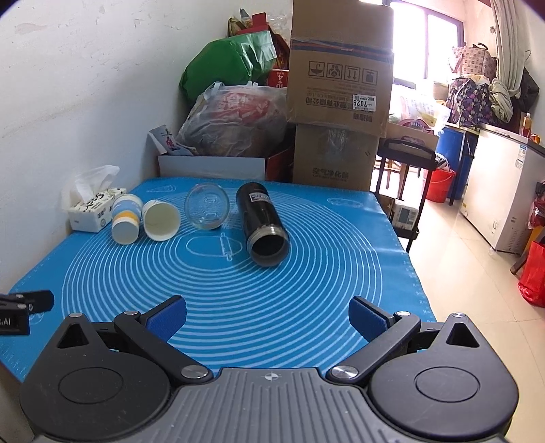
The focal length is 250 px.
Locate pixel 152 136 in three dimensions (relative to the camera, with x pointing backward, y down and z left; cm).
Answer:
(-70.9, -33.4, 39.1)

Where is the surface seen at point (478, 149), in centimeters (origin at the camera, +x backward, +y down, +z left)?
(-155.1, -77.4, -176.2)

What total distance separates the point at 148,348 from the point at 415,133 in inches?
33.16

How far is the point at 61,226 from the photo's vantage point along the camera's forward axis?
420 mm

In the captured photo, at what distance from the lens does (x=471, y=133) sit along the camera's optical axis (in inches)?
62.48

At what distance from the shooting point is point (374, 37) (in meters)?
0.43

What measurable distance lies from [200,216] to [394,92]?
754 millimetres

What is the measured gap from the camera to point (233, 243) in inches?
17.19

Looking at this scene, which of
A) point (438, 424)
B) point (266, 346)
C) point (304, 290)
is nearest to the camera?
point (438, 424)

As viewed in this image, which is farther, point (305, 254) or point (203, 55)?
point (203, 55)

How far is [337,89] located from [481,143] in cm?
187.0

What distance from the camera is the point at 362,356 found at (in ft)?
0.21

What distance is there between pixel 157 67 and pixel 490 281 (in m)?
1.89

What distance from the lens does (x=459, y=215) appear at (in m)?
1.82

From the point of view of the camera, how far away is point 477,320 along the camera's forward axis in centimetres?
84.0

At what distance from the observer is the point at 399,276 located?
369 millimetres

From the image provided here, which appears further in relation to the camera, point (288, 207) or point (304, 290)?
point (288, 207)

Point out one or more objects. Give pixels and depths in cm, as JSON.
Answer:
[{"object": "floor", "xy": [460, 272], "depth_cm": 113.9}]
